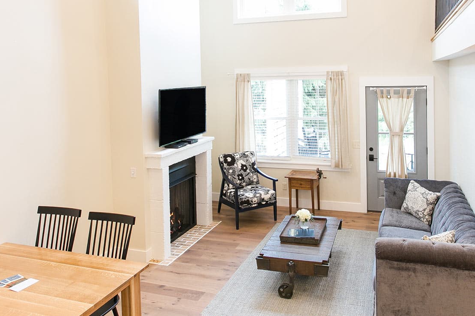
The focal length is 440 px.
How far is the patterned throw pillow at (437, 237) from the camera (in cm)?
375.6
